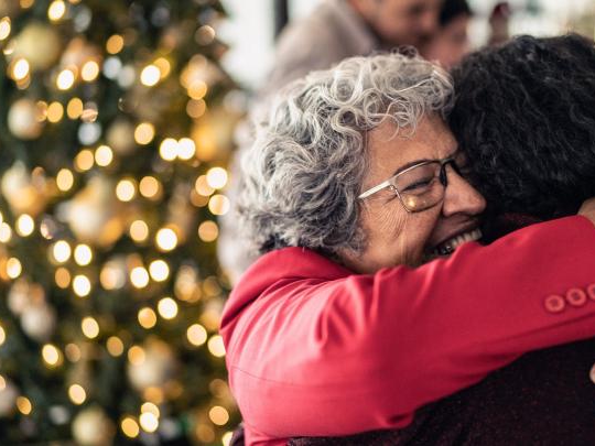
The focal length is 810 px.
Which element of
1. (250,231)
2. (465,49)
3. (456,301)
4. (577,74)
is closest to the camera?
(456,301)

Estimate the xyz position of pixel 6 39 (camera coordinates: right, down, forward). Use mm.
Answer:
(-852, -538, 2368)

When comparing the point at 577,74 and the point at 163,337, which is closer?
the point at 577,74

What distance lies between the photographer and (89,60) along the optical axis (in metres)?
2.38

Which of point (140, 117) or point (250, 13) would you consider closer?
point (140, 117)

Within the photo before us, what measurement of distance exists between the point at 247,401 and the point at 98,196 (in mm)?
1245

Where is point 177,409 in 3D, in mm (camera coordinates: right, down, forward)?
(-382, 595, 2586)

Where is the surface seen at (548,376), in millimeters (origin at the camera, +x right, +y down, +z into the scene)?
(354, 216, 1141)

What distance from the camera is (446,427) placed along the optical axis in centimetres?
118

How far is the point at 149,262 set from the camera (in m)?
2.46

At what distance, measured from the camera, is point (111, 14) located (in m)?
2.37

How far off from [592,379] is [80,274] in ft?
5.60

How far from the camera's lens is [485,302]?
3.63 ft

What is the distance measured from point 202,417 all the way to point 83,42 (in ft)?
3.99

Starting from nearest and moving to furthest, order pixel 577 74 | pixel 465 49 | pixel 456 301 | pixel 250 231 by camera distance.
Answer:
pixel 456 301 < pixel 577 74 < pixel 250 231 < pixel 465 49

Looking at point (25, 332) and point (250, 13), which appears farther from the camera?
point (250, 13)

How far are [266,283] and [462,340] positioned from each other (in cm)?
39

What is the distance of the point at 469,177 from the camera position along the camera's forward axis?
1.41 meters

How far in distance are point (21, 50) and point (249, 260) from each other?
3.37 ft

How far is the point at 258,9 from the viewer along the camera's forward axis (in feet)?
13.0

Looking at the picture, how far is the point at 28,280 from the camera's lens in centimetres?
249

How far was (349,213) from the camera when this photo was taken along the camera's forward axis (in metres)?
1.39

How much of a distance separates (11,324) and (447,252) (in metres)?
1.58
